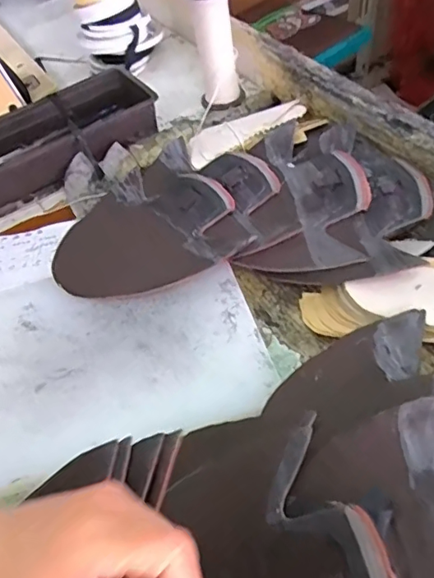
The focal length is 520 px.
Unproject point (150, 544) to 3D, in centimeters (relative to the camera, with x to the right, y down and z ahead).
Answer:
(-2.6, 10.0, 20.2)

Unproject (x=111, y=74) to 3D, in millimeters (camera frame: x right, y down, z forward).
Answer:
(-146, -298, 732)

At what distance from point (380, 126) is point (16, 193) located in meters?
0.425

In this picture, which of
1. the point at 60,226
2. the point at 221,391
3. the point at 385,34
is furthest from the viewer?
the point at 385,34

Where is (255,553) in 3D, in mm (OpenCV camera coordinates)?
(22, 150, 294)

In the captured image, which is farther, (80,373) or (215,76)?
(215,76)

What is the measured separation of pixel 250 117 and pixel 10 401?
43.1cm

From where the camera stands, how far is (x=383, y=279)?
44.7cm

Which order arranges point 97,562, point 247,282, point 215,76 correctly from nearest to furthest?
point 97,562 → point 247,282 → point 215,76

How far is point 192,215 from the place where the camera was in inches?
20.46

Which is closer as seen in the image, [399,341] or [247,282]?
[399,341]

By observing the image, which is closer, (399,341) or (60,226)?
(399,341)

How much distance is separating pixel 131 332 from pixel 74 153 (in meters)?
0.301

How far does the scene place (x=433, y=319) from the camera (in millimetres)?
424

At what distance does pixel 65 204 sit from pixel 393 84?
2.206 metres

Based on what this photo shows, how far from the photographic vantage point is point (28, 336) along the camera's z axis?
45.7 cm

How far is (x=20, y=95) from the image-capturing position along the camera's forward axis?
70.4 cm

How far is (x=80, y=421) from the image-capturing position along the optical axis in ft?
1.279

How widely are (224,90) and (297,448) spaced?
513 mm

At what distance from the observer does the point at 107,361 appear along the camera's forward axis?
424 millimetres

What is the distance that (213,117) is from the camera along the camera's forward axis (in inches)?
26.96

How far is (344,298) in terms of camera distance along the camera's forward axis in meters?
0.464

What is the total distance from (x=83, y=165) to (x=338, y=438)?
467 mm
